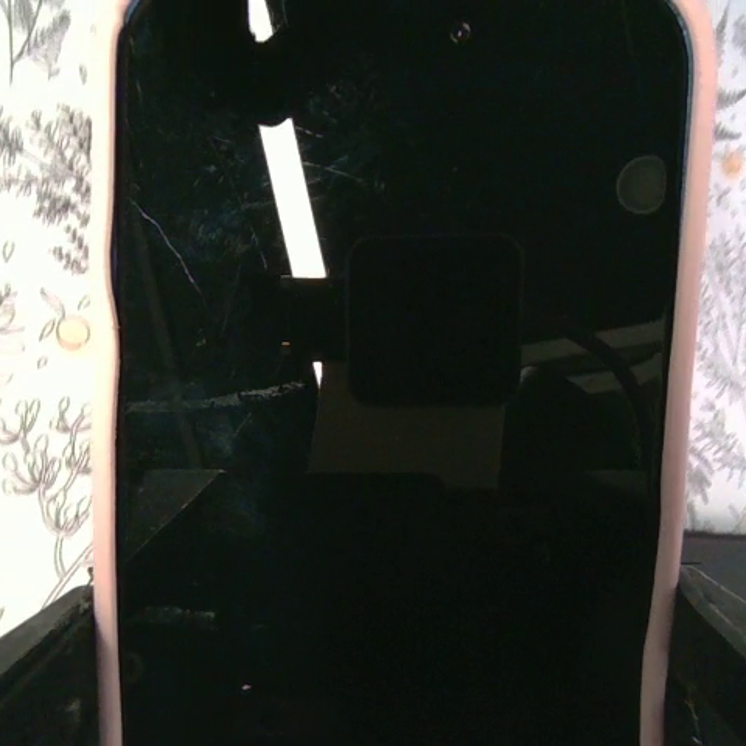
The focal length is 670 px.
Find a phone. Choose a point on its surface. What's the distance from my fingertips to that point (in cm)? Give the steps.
Where the fingertips would meet: at (379, 616), depth ≈ 9.5 cm
Phone: at (338, 123), depth ≈ 8.5 cm
Ahead = object depth − fingertip depth = 8.5 − 9.5 = -1.0 cm
Right of the fingertips ≈ -0.6 cm
Down from the fingertips ≈ -6.6 cm
Distance = √(ahead² + right² + down²) = √((-1.0)² + (-0.6)² + (-6.6)²) = 6.7 cm
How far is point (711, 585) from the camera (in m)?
0.083
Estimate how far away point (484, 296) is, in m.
0.086
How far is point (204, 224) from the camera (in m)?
0.084
